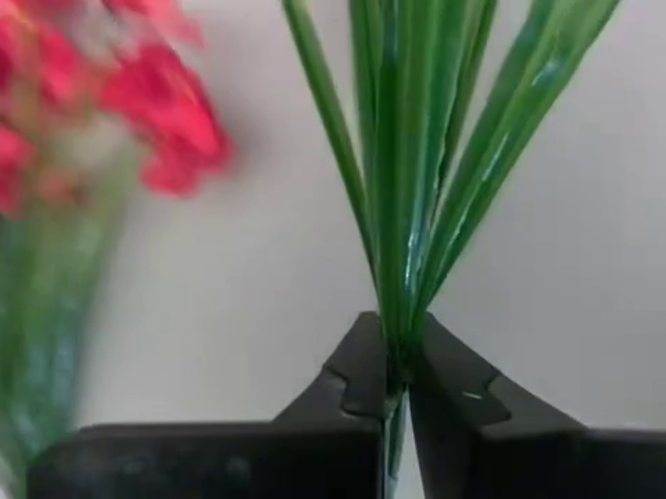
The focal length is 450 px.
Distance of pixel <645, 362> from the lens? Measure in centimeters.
15.9 cm.

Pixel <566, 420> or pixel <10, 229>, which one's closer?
Pixel <566, 420>.

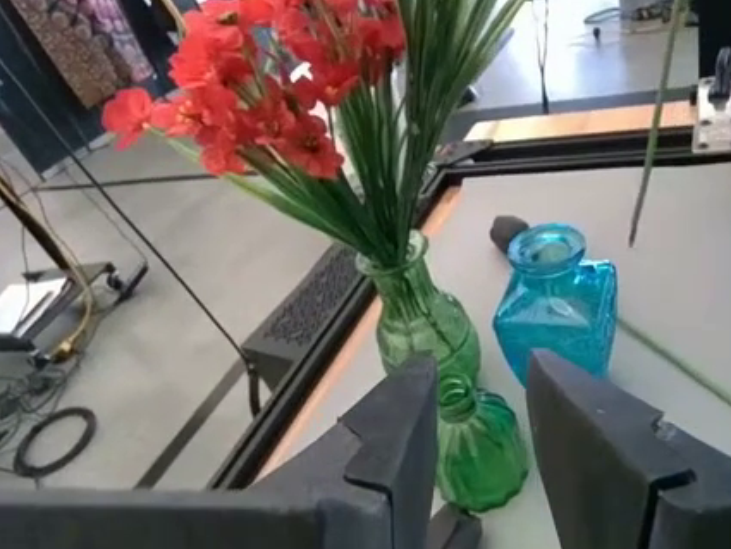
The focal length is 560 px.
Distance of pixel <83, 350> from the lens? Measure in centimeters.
270.5 cm.

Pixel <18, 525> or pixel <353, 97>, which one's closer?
Pixel <18, 525>.

